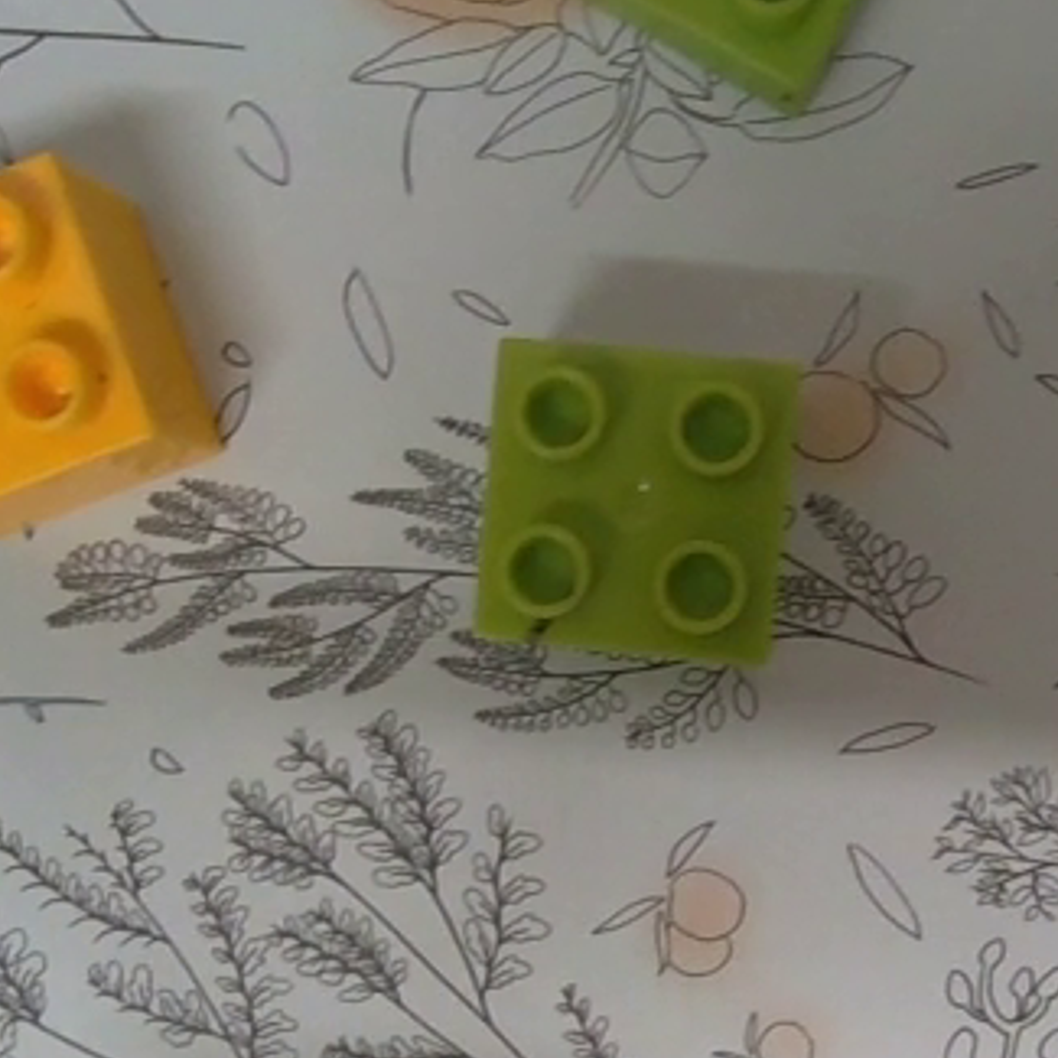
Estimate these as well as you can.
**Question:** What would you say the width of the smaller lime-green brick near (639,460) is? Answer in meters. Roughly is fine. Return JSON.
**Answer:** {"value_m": 0.03}

